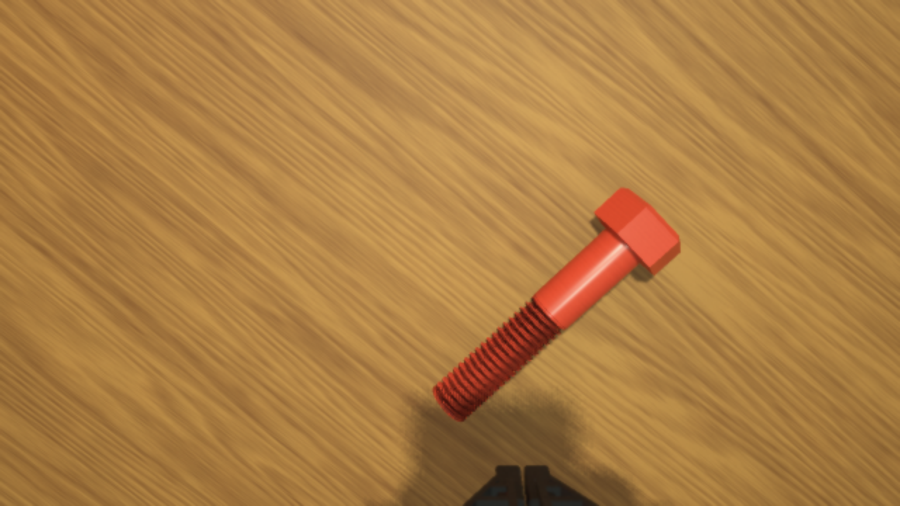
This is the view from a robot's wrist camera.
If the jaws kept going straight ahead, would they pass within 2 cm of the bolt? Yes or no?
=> no
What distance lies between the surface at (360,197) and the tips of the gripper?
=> 14.5 cm
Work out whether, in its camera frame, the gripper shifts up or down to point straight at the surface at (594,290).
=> up
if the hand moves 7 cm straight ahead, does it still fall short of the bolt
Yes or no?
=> yes
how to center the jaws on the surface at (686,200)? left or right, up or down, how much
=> right: 7.6 cm, then up: 6.6 cm
